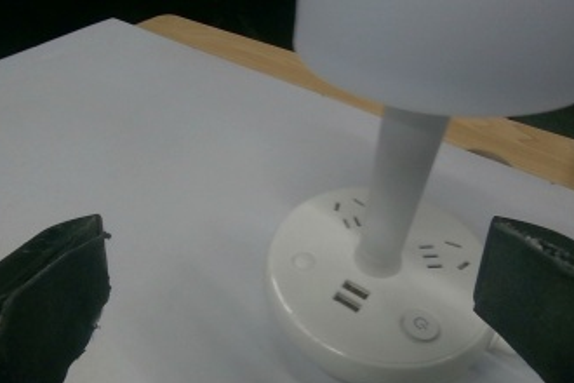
Q1. What width must the gripper clear to close on the power button (inches)? Reply in plain English.
A1. The width of the power button is 0.7 inches.

Q2. I want to know how far the power button is from the camera. [inches] Reply in plain English.
A2. The power button appears at a camera distance of 6.7 inches.

